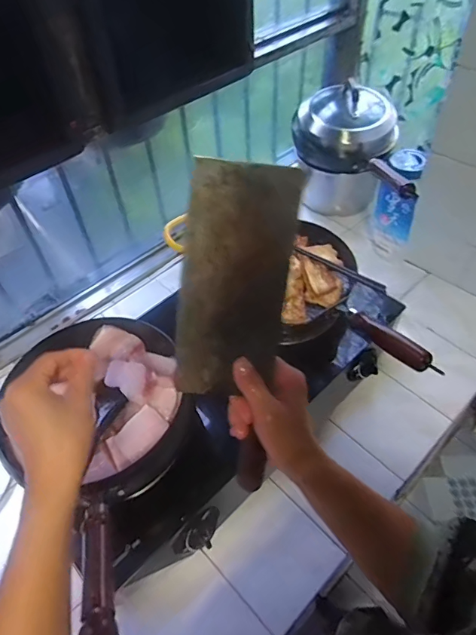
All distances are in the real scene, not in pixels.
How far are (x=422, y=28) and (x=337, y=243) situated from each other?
0.538m

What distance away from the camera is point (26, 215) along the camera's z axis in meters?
0.858

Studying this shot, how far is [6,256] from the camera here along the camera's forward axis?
2.814 ft

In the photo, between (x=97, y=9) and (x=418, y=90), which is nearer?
(x=97, y=9)

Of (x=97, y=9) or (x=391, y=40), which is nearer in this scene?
(x=97, y=9)

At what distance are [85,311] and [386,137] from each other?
0.789 metres

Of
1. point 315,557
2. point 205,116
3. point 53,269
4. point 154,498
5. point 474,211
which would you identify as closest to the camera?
point 315,557

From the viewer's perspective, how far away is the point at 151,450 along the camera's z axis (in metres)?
0.596

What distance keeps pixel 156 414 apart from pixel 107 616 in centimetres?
27.1

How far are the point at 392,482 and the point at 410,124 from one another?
85.3 centimetres

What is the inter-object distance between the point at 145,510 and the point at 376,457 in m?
0.400

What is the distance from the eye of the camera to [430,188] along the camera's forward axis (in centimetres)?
87.1

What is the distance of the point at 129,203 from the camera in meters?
1.007

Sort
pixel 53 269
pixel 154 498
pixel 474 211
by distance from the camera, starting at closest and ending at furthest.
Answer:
pixel 154 498, pixel 474 211, pixel 53 269

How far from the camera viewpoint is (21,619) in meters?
0.302

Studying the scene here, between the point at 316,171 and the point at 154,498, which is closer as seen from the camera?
the point at 154,498

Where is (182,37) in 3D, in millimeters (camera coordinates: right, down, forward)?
(-104, -524, 827)

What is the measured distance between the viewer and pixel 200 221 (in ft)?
1.139

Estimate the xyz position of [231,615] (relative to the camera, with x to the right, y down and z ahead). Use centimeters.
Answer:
(-0.9, 41.1, 61.1)

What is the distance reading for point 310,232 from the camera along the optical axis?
35.57 inches

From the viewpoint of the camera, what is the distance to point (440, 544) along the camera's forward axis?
39.4 centimetres

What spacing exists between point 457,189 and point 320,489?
67.8cm

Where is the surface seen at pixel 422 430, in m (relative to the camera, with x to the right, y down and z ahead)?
(0.318, 0.194, 0.761)
